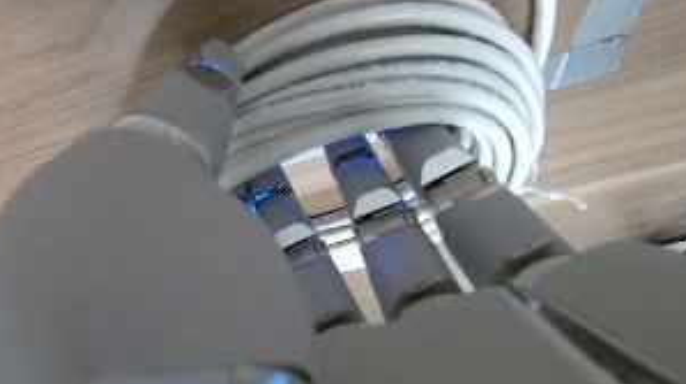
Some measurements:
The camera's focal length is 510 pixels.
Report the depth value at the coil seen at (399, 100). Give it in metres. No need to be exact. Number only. 0.14
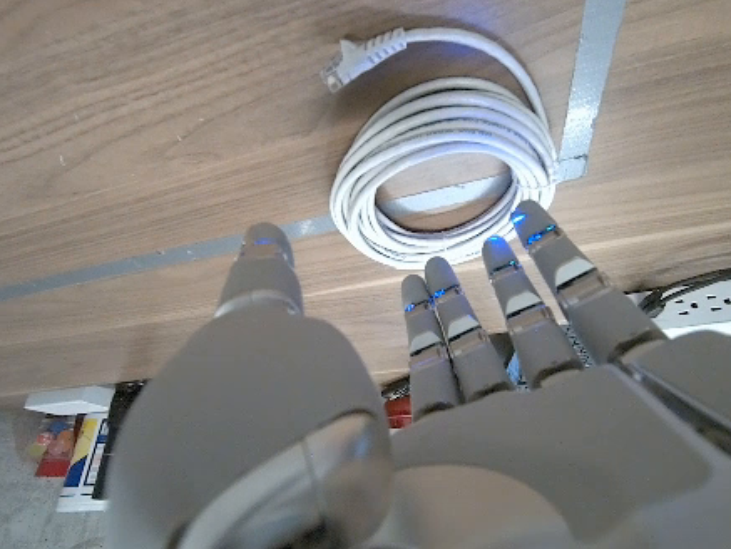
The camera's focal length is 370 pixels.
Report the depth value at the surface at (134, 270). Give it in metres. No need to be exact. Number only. 0.36
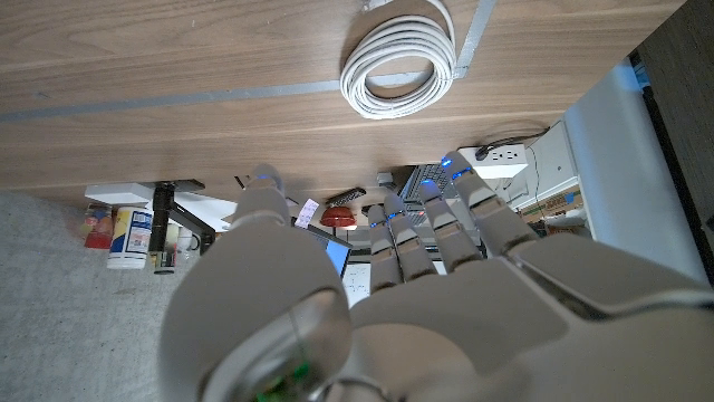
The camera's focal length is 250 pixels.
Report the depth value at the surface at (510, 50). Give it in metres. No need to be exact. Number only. 0.32
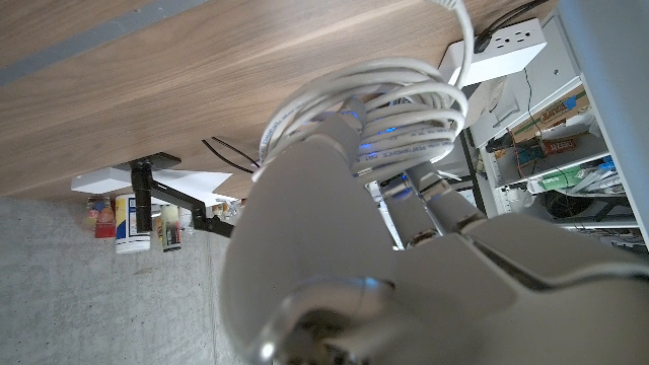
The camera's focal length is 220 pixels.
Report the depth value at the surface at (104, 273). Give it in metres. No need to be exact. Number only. 0.96
